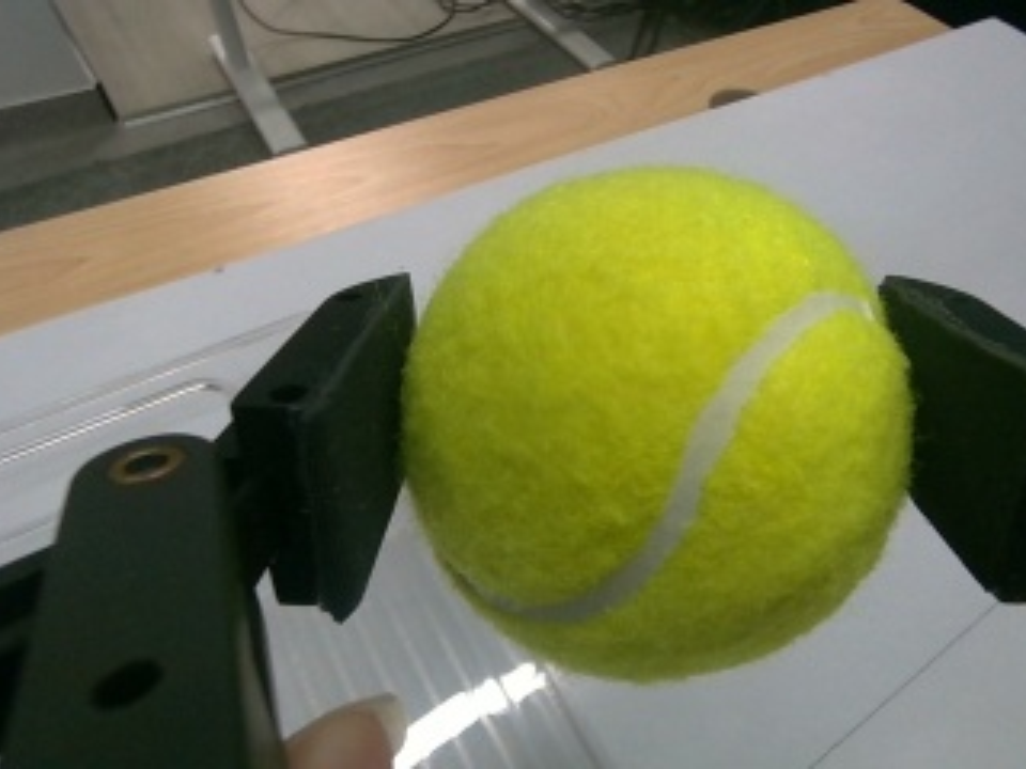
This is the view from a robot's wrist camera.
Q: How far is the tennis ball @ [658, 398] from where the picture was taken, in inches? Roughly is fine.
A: 3
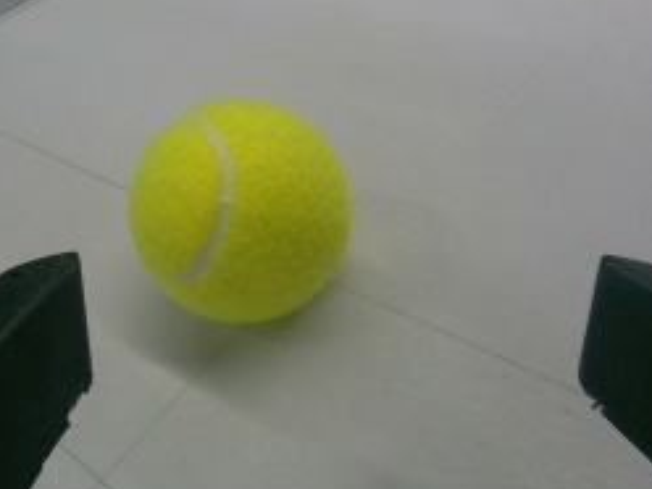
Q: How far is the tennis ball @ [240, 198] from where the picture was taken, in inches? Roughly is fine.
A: 6
